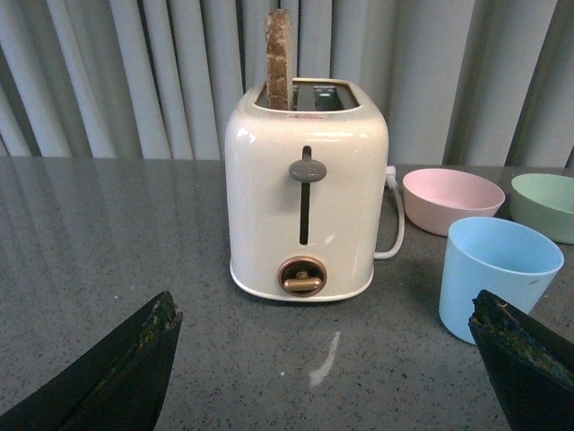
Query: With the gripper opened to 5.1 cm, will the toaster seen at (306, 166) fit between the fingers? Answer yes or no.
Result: no
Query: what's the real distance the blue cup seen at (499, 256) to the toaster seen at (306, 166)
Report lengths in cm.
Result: about 18.8 cm
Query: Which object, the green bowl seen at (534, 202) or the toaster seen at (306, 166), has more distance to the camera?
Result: the green bowl
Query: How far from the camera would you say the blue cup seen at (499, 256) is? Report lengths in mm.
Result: about 295 mm
